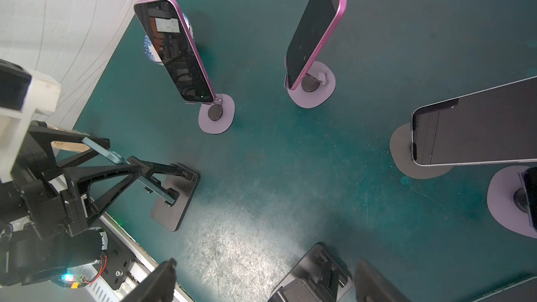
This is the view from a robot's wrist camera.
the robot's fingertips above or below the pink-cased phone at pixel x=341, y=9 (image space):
below
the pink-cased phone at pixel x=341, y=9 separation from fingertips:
23.5 cm
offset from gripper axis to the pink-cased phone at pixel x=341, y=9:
right 7.9 cm, then up 12.2 cm
